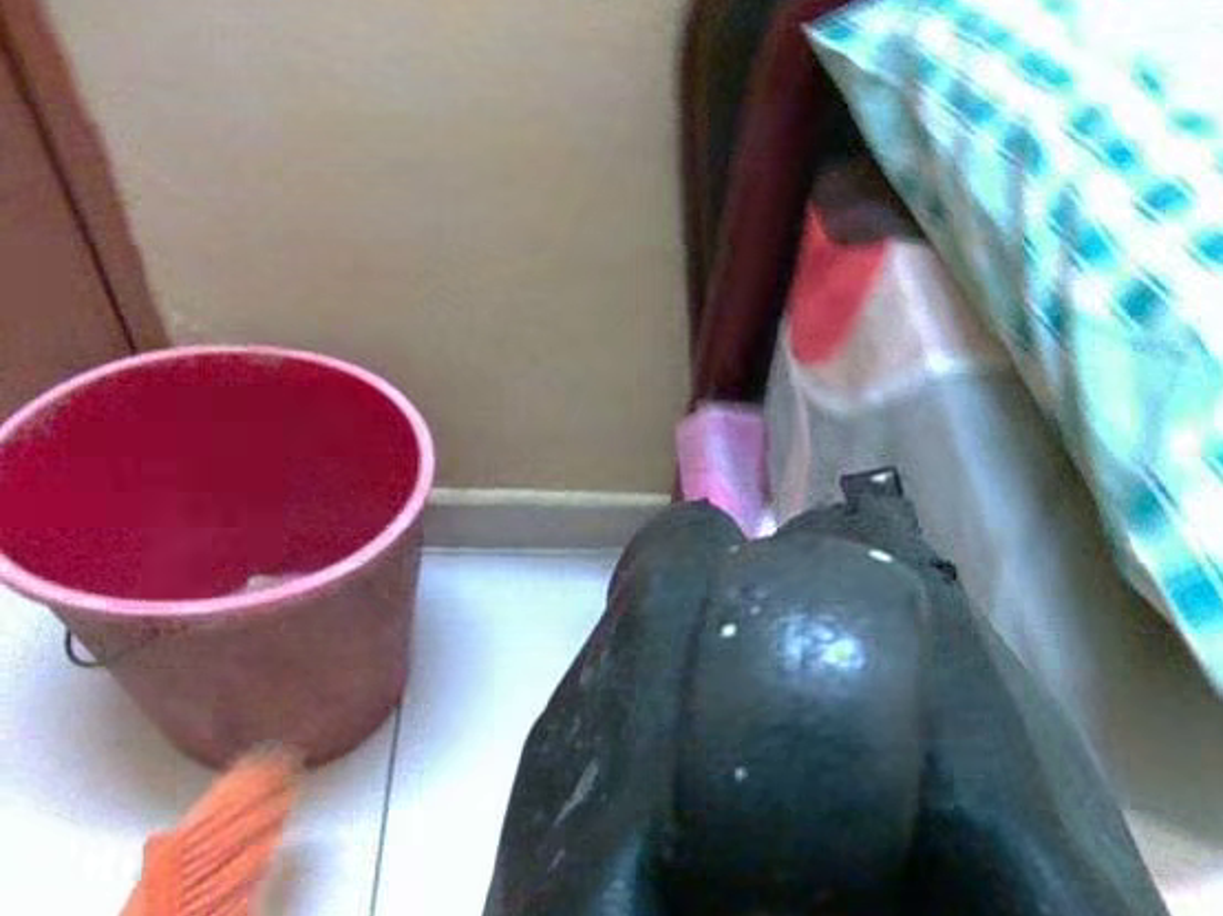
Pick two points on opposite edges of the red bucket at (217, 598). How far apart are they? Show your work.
Physical span ~ 33.9 cm
Endpoints: (217, 347), (217, 764)
Apparent span = 764 - 347 = 417 px
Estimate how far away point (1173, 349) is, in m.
0.261
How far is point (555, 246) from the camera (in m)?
0.725
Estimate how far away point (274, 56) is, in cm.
61.0
